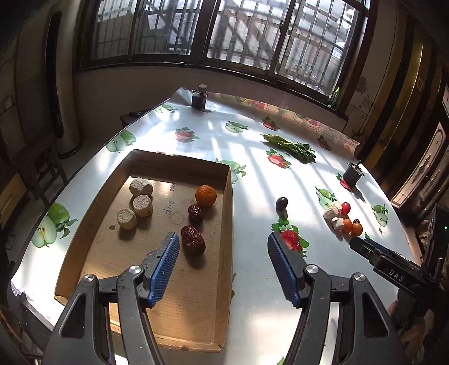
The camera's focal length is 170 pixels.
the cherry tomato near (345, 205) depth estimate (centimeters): 34.6
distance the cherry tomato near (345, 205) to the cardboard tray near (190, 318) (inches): 15.8
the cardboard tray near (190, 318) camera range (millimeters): 159
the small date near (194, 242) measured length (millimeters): 44
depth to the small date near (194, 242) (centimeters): 21.1
